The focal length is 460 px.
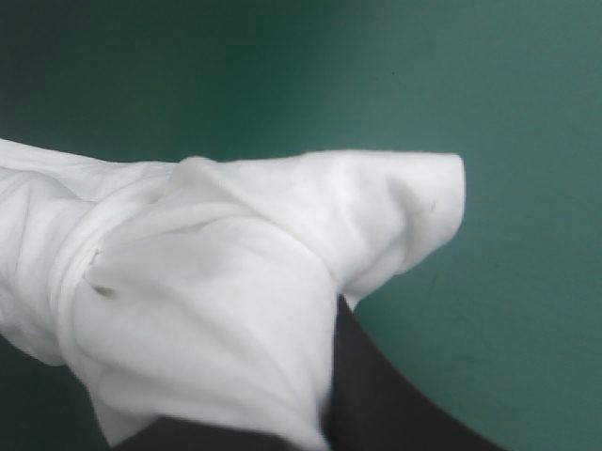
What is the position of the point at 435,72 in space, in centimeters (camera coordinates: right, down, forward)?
(9.4, -9.2, 32.7)

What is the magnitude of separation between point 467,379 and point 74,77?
1.142ft

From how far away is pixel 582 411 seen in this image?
0.822ft

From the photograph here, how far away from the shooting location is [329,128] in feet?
1.062

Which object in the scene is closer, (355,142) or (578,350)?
(578,350)

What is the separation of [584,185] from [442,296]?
113 millimetres

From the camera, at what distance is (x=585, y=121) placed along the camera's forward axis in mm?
301

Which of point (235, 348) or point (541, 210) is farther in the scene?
point (541, 210)

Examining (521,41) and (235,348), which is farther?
(521,41)

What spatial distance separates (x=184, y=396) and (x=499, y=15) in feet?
1.134

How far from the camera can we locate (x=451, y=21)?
0.337 metres

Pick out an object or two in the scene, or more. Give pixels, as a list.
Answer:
- bunched cloth [234,283]

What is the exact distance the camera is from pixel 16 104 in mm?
363

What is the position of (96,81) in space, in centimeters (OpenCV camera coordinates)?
(-15.7, -9.4, 36.1)

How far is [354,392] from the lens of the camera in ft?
0.245

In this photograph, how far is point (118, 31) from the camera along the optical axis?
373mm

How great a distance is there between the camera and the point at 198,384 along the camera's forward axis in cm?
7.4

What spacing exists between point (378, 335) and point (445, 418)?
214 mm
